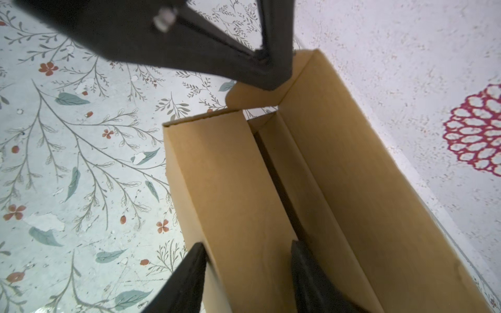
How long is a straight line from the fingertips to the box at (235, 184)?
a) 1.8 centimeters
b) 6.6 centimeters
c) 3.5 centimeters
c
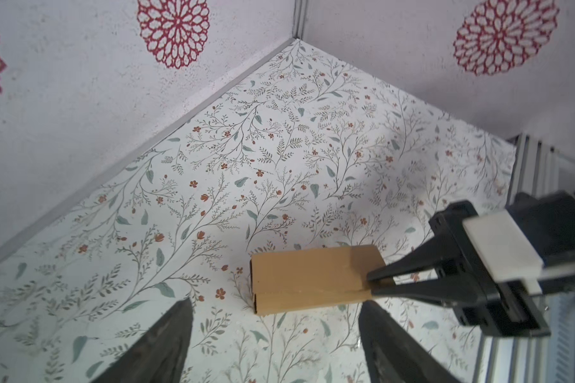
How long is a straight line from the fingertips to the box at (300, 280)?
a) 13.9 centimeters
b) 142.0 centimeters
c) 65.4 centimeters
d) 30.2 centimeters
a
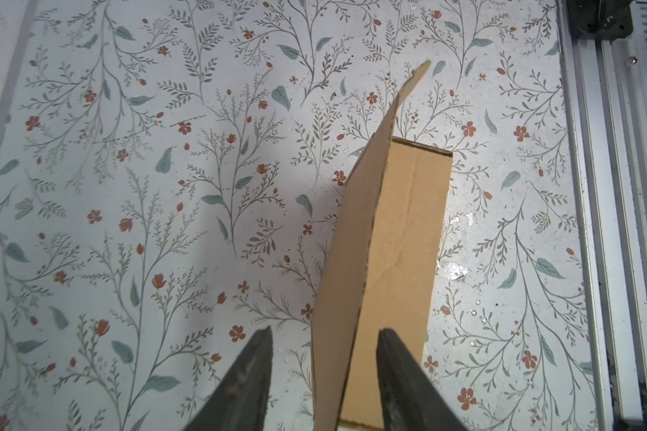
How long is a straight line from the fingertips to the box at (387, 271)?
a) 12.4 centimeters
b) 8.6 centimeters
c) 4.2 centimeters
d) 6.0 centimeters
d
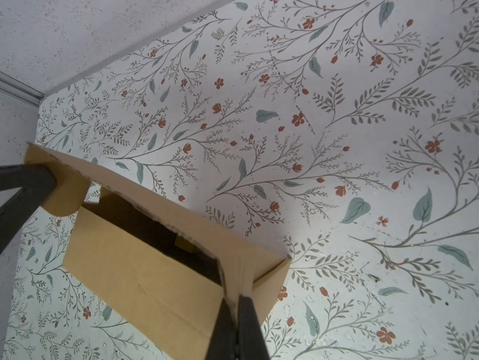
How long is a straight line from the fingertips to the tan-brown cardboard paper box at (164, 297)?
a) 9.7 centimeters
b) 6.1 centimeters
b
